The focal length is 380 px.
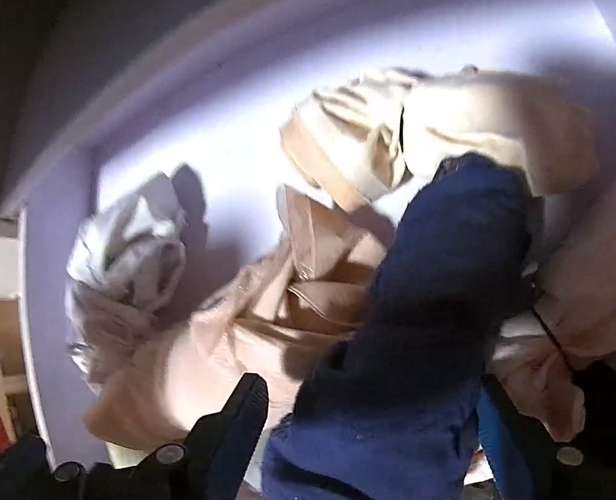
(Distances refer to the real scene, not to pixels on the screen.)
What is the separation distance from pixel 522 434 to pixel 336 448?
0.169 ft

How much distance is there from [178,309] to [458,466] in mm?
242

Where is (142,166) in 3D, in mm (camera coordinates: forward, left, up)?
(322, 155, 78)

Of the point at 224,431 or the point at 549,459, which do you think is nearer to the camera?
the point at 549,459

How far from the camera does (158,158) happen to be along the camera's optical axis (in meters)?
0.312

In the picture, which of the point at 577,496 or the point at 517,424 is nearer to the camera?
the point at 577,496

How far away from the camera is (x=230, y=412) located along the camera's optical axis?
3.59 inches

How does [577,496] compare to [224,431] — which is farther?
[224,431]

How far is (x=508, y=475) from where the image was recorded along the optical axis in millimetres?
68

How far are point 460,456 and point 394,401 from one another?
0.088 ft

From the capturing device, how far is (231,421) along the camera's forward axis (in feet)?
0.285

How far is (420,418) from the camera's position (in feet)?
0.295

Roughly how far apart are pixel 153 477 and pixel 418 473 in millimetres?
70

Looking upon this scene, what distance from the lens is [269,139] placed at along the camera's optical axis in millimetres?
253

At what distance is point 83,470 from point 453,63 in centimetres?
24.9

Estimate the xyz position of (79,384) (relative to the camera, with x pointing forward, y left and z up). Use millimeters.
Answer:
(301, 226, -122)

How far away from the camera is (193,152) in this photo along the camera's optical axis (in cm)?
28.9

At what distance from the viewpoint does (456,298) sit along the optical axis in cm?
10.9

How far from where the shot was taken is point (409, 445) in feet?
0.294

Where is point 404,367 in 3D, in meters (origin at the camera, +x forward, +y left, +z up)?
(0.101, -0.027, -0.033)

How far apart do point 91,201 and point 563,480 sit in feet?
1.400
